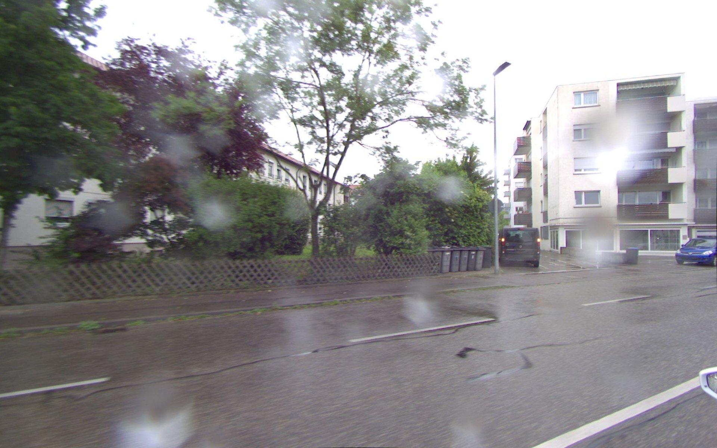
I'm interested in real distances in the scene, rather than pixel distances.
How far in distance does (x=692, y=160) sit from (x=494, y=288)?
4027 cm

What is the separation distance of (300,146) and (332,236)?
3335mm

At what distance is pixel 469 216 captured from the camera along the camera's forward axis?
1738cm

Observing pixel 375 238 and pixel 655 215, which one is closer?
pixel 375 238

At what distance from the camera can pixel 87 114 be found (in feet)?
26.6

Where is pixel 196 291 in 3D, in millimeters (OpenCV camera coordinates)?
(-4191, 1575, 9381)

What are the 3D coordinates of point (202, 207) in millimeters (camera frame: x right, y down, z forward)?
(-4192, -504, 9728)

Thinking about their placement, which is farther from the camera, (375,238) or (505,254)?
(505,254)

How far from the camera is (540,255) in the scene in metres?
18.2

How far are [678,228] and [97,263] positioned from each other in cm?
3808

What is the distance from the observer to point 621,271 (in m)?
15.6

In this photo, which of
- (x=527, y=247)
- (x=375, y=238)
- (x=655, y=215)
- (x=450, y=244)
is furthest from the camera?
(x=655, y=215)

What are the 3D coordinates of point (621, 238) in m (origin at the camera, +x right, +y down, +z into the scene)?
(25.60, 1.08, 36.12)

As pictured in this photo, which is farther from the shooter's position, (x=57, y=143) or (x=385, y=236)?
(x=385, y=236)

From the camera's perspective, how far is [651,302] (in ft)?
26.5

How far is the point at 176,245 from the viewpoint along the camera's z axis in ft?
35.7

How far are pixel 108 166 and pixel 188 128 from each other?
3.03 metres

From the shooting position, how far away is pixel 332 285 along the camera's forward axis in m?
10.8

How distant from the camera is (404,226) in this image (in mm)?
12945

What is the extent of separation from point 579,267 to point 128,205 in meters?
18.0

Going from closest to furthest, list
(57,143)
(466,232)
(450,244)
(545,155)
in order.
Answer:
(57,143) < (450,244) < (466,232) < (545,155)

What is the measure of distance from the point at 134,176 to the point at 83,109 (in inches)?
65.6

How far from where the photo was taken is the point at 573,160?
104 ft
